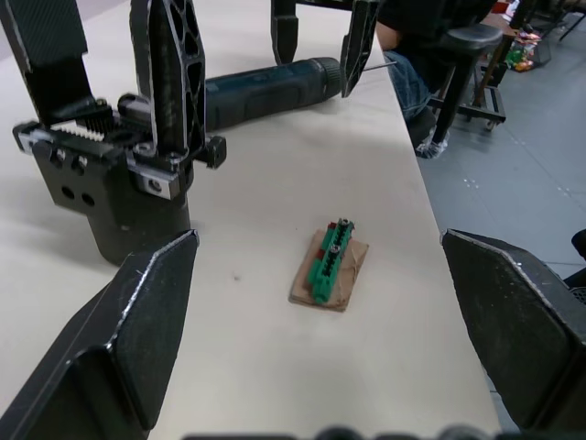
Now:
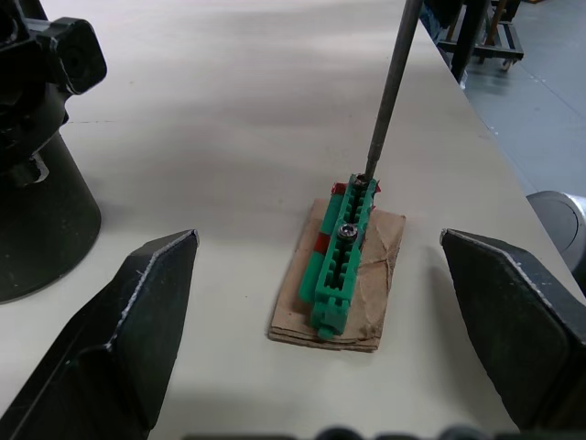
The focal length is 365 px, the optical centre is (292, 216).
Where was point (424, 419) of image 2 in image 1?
[365, 343]
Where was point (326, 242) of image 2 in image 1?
[323, 254]
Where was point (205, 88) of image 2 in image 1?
[248, 150]
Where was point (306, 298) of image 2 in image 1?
[310, 281]
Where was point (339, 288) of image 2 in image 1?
[328, 276]
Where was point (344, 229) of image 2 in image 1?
[333, 248]
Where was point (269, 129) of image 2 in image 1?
[290, 183]
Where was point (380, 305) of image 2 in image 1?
[349, 290]
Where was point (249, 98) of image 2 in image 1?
[277, 160]
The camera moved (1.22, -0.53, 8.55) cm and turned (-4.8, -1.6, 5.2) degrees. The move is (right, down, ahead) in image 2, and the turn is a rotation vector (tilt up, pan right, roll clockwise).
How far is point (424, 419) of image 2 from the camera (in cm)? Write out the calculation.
Same point in image 1: (365, 343)
Lens distortion: small
Without the rotation = (365, 343) rotated by (4.8, 1.6, -5.2) degrees = (383, 303)
Parallax in y = 303 - 419 = -116 px
Pixels from centre = 303 - 216 = 87 px
Depth = (focal length * move down - pixels from centre * move ahead) / parallax = (365 * (-0.53) - 87 * 8.55) / (-116) = (-193.45 - 743.85) / (-116) = -937.3 / (-116) = 8.1 cm
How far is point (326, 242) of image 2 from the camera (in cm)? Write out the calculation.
Same point in image 1: (323, 254)
Lens distortion: small
Without the rotation = (323, 254) rotated by (4.8, 1.6, -5.2) degrees = (335, 220)
Parallax in y = 220 - 242 = -22 px
Pixels from centre = 220 - 216 = 4 px
Depth = (focal length * move down - pixels from centre * move ahead) / parallax = (365 * (-0.53) - 4 * 8.55) / (-22) = (-193.45 - 34.2) / (-22) = -227.65 / (-22) = 10.3 cm
